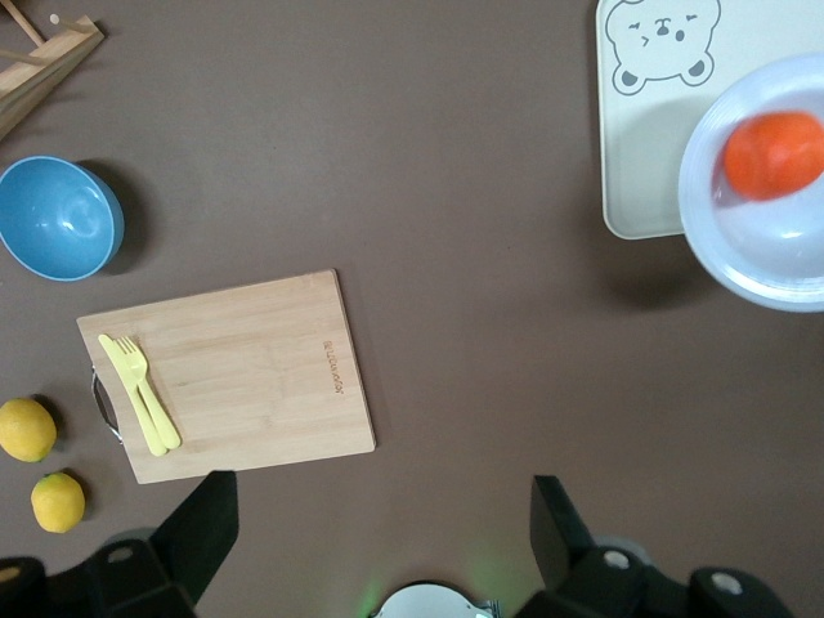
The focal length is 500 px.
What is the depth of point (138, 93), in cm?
55.5
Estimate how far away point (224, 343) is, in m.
0.613
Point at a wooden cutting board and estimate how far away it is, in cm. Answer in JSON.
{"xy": [255, 380], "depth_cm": 62.4}
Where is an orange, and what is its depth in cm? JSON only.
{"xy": [774, 153], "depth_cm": 40.9}
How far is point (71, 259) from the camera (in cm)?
57.9
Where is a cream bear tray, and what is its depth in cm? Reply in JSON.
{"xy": [671, 54], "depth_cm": 51.9}
